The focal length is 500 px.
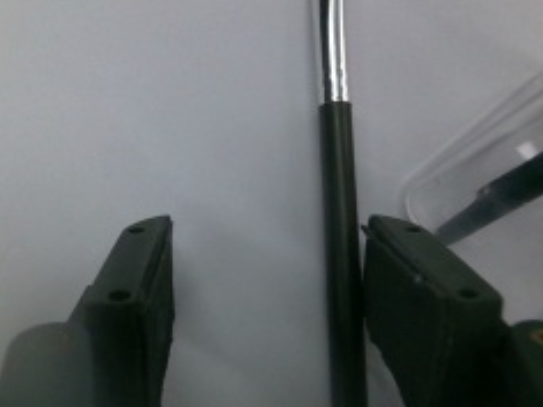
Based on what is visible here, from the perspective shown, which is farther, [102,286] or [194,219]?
[194,219]

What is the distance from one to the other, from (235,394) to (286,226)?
1.49 inches

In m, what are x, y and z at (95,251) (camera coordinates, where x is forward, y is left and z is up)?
(0.107, 0.039, -0.011)

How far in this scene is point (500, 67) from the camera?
0.128 metres

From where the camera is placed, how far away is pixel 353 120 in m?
0.121

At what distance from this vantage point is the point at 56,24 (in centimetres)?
11.8

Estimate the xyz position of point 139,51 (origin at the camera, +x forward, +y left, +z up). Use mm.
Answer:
(119, 32, 36)

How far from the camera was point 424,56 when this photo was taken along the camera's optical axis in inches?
4.99

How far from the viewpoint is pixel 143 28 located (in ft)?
0.394

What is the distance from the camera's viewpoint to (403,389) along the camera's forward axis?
81 millimetres

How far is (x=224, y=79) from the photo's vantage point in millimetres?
120

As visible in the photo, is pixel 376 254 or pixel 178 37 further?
pixel 178 37

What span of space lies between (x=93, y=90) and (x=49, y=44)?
0.63 inches

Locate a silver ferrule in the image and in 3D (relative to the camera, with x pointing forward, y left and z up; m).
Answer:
(334, 44), at (0.125, -0.015, 0.038)

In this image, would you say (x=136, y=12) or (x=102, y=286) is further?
(x=136, y=12)

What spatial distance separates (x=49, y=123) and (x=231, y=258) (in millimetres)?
52

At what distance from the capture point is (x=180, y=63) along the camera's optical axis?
0.119m
